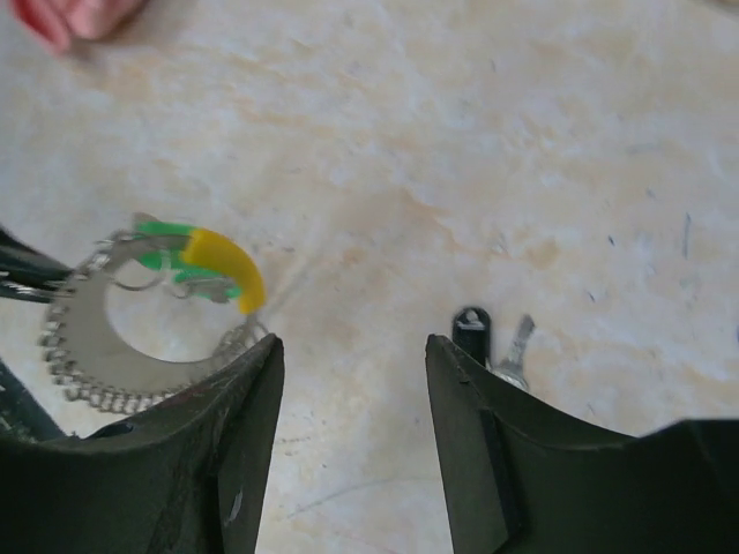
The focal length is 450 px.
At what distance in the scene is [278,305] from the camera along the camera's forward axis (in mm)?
283

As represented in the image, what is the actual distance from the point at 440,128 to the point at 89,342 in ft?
0.74

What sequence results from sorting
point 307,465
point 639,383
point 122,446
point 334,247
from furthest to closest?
point 334,247 > point 307,465 > point 639,383 > point 122,446

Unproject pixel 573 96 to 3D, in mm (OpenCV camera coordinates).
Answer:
(125, -113, 274)

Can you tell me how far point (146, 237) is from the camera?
18.6 cm

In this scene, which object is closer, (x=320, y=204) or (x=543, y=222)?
(x=543, y=222)

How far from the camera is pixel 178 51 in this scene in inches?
13.19

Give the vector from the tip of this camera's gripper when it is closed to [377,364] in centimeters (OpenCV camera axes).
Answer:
(0.8, 2.9, 11.6)

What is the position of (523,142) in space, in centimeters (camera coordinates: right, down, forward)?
(9.4, -8.4, 27.4)

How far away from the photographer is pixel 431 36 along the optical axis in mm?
299

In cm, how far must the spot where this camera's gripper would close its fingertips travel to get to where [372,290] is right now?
12.6

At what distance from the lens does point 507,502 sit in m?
0.07

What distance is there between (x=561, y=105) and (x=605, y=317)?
13.1 centimetres

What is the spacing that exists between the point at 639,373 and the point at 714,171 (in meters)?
0.12

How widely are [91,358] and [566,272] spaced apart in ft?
0.79

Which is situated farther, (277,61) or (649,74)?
(277,61)

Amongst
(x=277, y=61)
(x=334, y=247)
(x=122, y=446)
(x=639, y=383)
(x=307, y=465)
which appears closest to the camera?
(x=122, y=446)

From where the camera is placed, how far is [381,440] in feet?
0.84

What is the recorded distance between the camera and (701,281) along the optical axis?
24.2 cm

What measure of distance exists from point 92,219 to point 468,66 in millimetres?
280

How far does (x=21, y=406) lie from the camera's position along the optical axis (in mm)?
321

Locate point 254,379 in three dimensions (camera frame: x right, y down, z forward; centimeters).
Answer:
(-2.6, 2.3, 10.4)

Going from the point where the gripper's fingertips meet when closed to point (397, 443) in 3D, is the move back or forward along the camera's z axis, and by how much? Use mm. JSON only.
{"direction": "forward", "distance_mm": 106}

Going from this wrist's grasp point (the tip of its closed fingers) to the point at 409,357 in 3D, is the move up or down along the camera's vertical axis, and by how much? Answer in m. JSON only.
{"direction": "down", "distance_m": 0.024}

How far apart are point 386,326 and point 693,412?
16.7cm

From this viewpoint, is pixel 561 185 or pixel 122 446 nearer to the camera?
pixel 122 446

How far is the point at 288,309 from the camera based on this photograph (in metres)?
0.28
